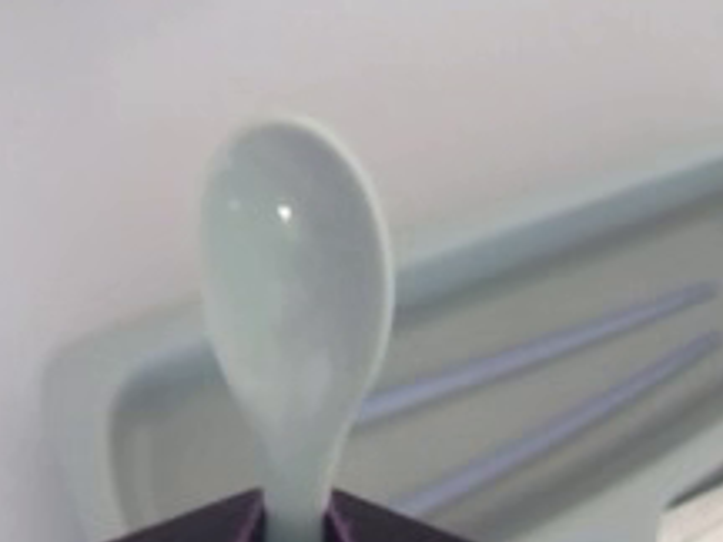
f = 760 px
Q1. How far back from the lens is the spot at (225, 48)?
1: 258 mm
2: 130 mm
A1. 1: 258 mm

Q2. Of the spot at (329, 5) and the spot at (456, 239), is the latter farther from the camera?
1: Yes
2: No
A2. 2: No

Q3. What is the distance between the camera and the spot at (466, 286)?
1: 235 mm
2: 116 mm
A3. 1: 235 mm

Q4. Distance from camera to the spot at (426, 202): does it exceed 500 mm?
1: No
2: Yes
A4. 1: No

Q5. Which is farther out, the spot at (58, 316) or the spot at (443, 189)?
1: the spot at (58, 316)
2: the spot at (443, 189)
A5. 2: the spot at (443, 189)

